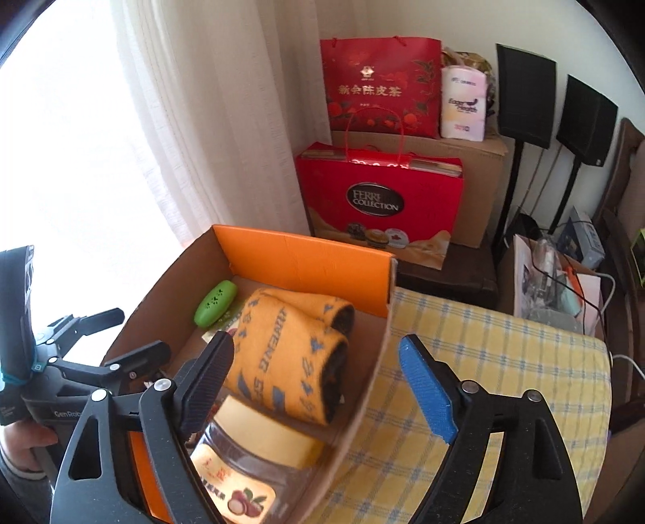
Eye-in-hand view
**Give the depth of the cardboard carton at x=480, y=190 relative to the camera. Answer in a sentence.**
The cardboard carton at x=480, y=190 appears at a camera distance of 41.8 cm.

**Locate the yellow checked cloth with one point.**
x=504, y=363

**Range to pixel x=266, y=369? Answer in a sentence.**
The camera is separated from pixel x=266, y=369 by 19.5 cm.

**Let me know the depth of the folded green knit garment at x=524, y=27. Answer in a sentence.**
No folded green knit garment in view, so I can't say.

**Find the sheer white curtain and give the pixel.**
x=210, y=121

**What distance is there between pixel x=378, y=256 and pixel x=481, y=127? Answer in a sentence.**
The estimated distance from pixel x=481, y=127 to pixel x=378, y=256 is 41.9 cm.

